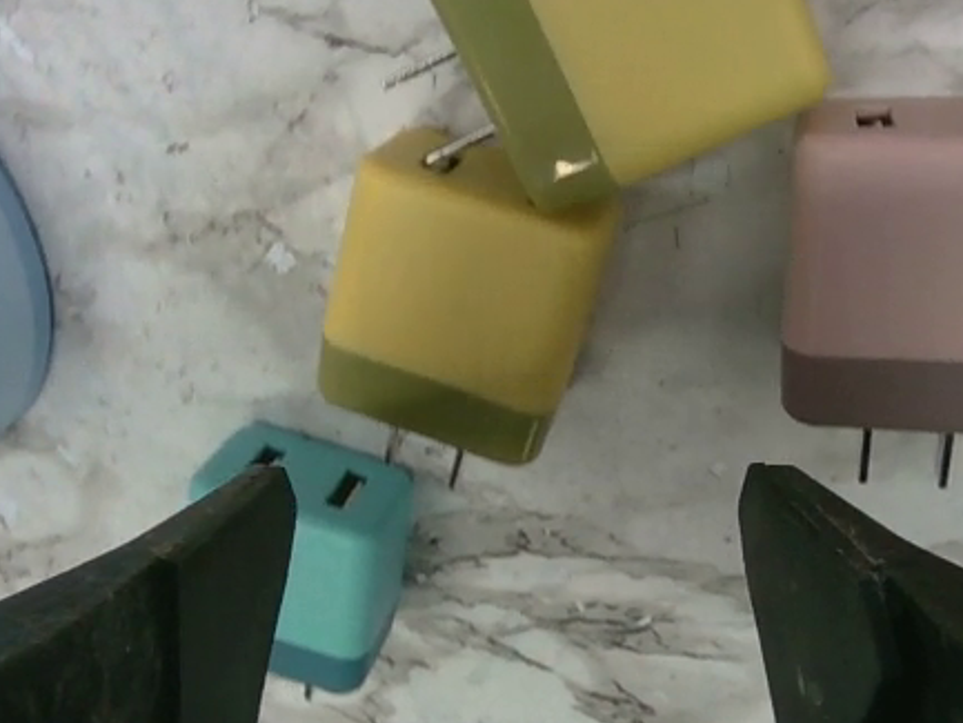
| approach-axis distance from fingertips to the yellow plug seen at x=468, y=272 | 0.9 inches |
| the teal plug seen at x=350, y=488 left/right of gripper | left |
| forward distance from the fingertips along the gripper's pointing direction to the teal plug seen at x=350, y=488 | 1.0 inches |
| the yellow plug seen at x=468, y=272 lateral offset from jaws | left 0.3 inches |
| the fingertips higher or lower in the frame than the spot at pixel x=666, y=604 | higher |
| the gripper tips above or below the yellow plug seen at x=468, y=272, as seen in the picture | below |
